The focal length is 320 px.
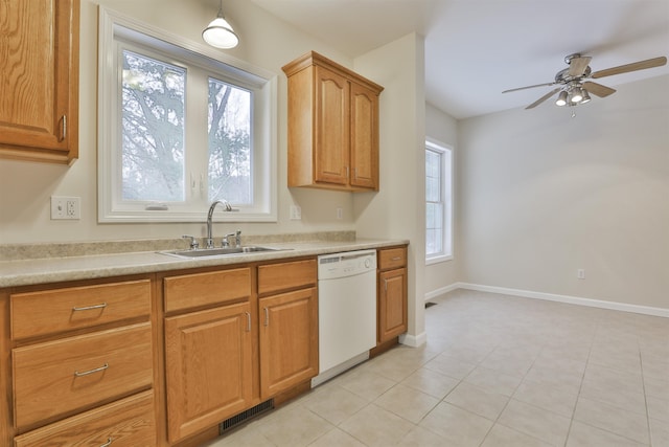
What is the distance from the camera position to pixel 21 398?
3.44 feet

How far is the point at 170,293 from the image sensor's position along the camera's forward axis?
1.38m

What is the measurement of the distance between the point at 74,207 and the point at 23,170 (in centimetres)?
25

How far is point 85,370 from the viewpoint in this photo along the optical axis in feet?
3.83

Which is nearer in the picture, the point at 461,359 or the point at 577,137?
the point at 461,359

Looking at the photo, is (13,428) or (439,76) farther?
(439,76)

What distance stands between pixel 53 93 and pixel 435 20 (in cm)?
258

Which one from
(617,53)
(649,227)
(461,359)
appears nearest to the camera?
(461,359)

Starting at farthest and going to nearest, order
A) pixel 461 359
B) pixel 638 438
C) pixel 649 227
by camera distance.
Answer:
1. pixel 649 227
2. pixel 461 359
3. pixel 638 438

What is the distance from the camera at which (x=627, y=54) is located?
304cm

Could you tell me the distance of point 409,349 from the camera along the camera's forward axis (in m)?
2.68

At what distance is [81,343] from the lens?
1.16 m

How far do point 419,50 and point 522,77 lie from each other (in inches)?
62.4

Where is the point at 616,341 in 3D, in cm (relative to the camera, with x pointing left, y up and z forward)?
(-249, -104, 280)

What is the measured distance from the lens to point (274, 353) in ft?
5.78

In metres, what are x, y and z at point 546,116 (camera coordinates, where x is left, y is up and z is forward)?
(-2.78, 1.40, 4.18)

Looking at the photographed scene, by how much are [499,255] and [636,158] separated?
188cm

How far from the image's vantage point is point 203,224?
2.08 metres

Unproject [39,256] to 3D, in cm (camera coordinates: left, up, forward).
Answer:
(138, -16, 148)

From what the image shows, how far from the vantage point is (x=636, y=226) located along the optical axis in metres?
3.64

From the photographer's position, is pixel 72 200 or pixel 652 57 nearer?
pixel 72 200

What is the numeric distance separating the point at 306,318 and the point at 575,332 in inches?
108

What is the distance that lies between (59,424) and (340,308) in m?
1.45
